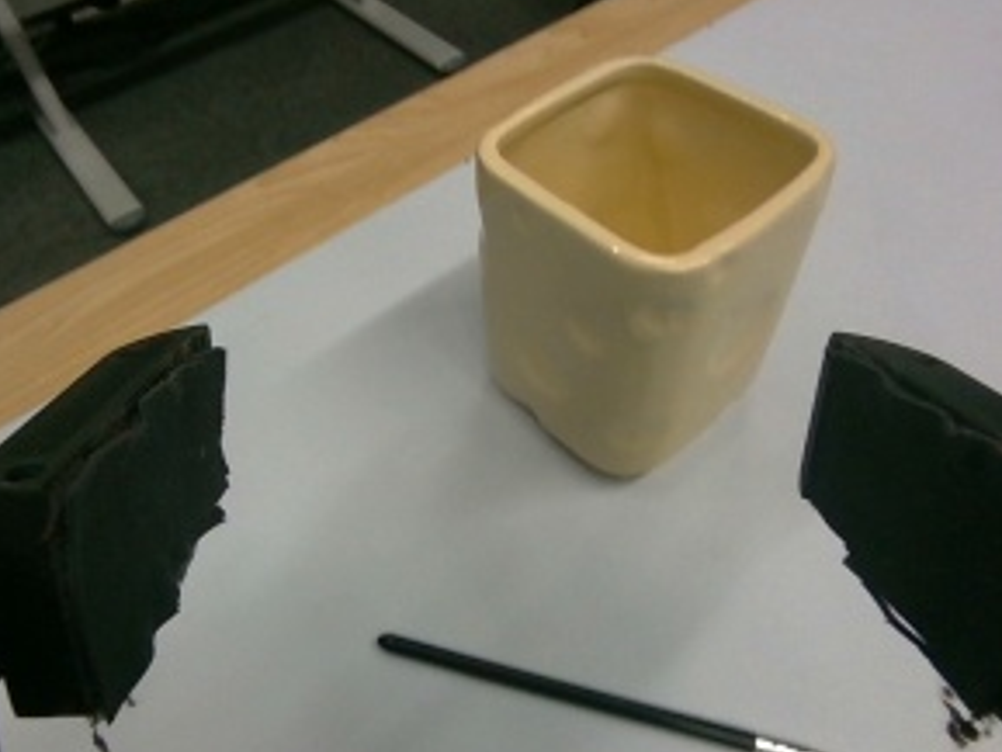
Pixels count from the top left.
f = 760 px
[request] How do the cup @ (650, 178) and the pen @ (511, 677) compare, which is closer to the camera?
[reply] The pen.
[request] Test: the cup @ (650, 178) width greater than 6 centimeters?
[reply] Yes.
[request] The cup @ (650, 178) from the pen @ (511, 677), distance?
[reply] 17.8 centimeters.
